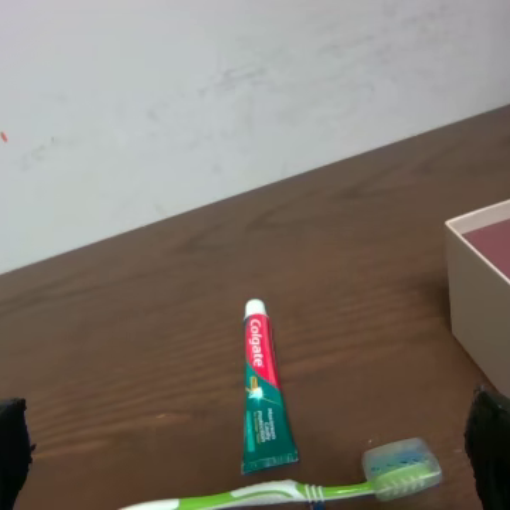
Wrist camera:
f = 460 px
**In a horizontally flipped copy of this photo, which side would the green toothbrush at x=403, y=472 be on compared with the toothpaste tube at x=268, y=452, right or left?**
left

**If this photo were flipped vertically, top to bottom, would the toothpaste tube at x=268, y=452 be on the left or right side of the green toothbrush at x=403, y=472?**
left

